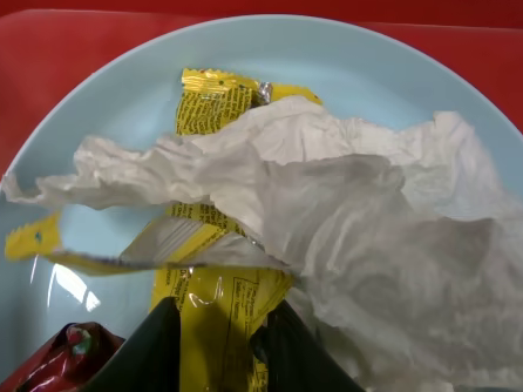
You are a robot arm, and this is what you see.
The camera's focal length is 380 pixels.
> Centring the light blue plate at pixel column 379, row 82 horizontally in the frame: does it need to travel right or left?
left
> Would the fingertips end up beyond the light blue plate at pixel column 379, row 82 if the gripper moved forward exactly 50 mm? Return a boolean.
false
